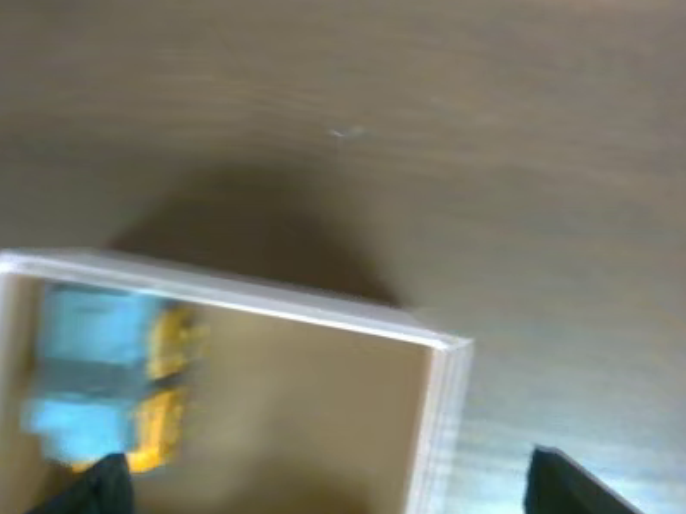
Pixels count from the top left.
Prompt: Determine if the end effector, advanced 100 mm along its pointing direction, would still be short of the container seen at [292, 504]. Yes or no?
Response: yes

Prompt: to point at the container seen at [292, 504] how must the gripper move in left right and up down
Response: left: 15 mm, down: 181 mm

